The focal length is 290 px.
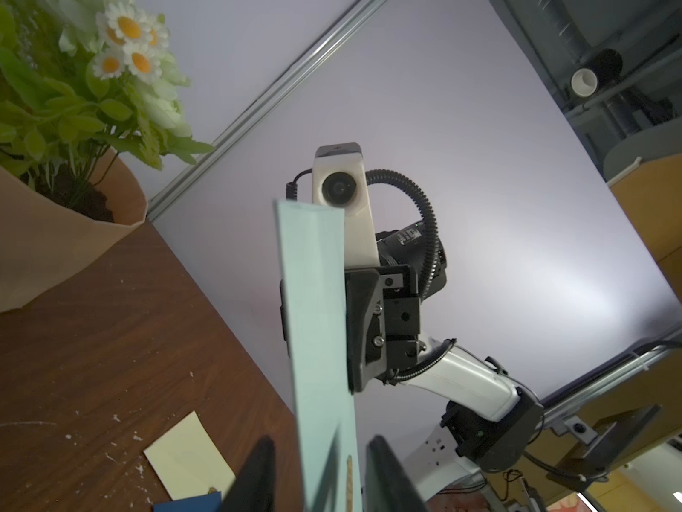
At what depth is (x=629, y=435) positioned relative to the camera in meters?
0.551

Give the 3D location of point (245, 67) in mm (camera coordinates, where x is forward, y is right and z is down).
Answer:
(656, -216, -390)

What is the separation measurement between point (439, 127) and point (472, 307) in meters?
0.400

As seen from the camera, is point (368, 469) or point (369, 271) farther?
point (369, 271)

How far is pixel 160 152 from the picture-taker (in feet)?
0.807

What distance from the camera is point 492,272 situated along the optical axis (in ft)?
2.330

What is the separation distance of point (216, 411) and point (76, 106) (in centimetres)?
45.7

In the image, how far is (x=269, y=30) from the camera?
2.126 ft

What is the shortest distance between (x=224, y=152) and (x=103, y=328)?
1.522 feet

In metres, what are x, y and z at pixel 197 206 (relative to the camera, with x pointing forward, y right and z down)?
(0.709, -0.363, -0.114)

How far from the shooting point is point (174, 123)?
243 mm

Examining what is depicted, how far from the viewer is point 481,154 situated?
27.62 inches

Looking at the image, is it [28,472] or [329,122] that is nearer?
[28,472]

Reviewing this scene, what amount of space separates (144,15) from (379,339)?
0.815ft

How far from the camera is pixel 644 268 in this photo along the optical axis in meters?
0.704

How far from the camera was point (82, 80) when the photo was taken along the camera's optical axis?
0.201 meters

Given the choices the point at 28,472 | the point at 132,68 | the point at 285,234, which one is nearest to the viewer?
the point at 285,234
